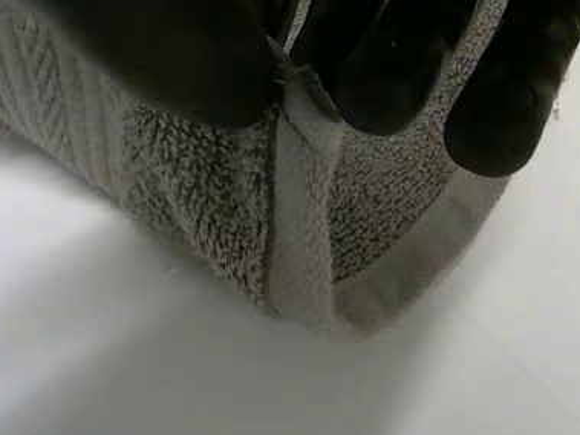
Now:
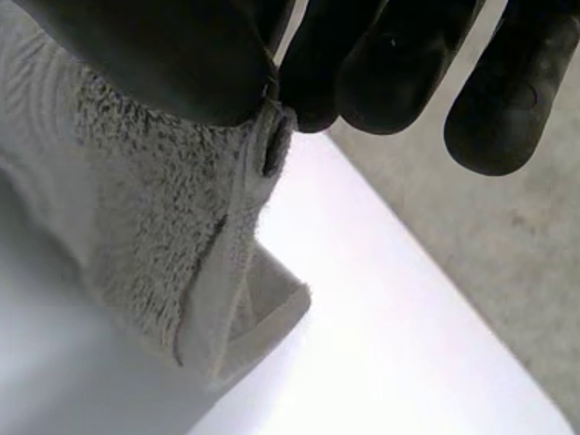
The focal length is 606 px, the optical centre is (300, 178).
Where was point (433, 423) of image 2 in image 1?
out of view
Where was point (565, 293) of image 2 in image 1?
out of view
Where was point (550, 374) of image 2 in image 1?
out of view
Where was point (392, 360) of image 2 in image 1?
out of view
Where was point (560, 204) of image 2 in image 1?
out of view
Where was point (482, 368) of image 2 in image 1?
out of view
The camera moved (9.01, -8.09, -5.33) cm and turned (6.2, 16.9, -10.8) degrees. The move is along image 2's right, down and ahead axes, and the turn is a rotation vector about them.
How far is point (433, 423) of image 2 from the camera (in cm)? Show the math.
Match in image 1: out of view, so can't triangulate
Depth ~ 49.1 cm
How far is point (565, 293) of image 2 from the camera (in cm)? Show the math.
Match in image 1: out of view, so can't triangulate
Depth ~ 66.2 cm
